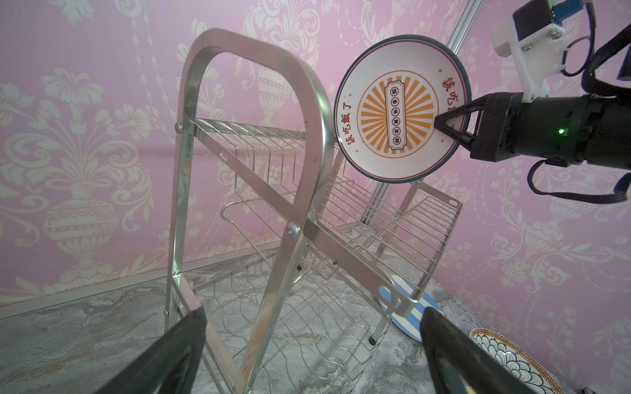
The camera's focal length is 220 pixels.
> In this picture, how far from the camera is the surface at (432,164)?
32.8 centimeters
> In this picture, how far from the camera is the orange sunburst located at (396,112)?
35.1 centimeters
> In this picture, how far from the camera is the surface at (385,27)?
54.4 centimeters
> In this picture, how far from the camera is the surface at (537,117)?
22.0 centimeters
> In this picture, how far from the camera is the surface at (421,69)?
31.3 centimeters
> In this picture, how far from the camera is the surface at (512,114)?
23.0 centimeters
